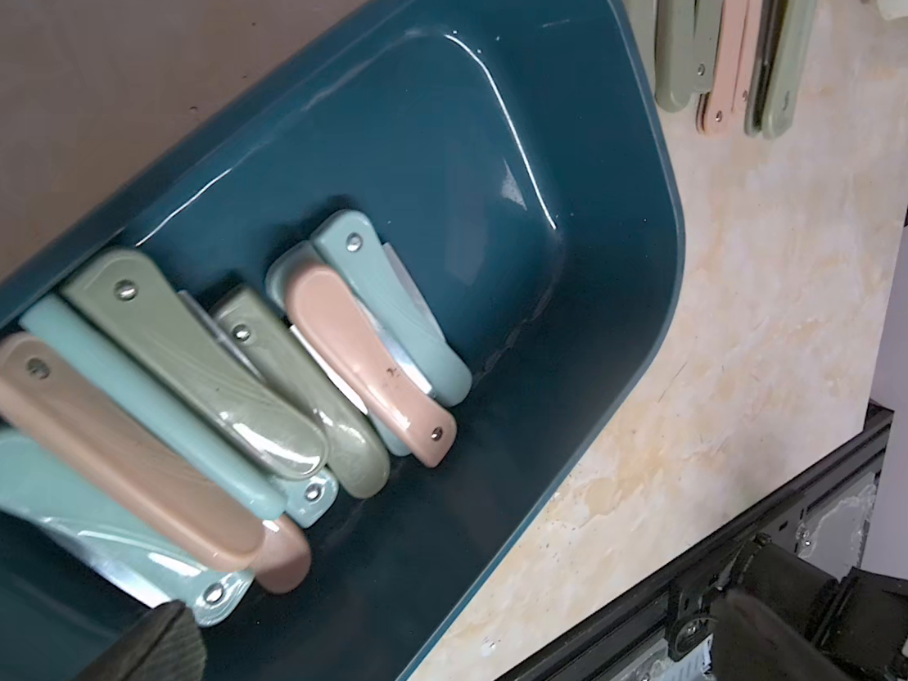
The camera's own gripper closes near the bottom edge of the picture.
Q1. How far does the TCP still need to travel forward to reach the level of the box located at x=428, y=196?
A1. Still 6.2 inches.

